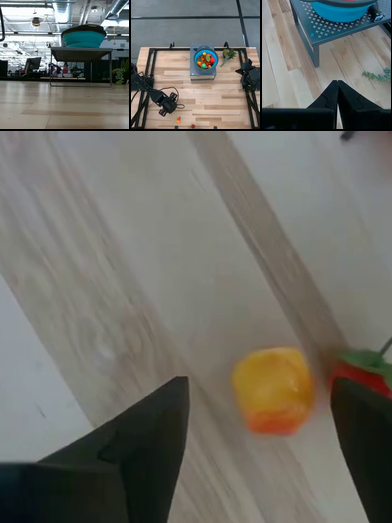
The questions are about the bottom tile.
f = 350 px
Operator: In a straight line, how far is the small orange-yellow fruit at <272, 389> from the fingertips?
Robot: About 5 mm.
